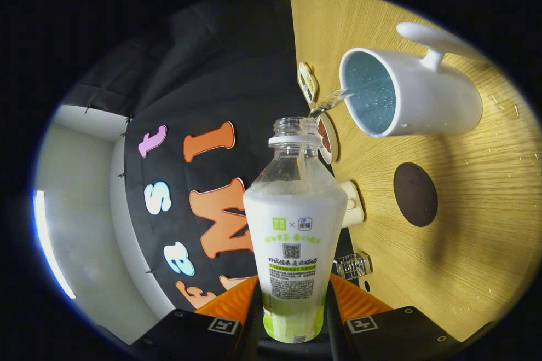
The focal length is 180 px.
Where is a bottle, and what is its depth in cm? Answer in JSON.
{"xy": [295, 198], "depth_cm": 8.0}
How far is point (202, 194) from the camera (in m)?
0.731
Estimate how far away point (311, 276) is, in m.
0.094
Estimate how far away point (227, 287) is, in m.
0.756
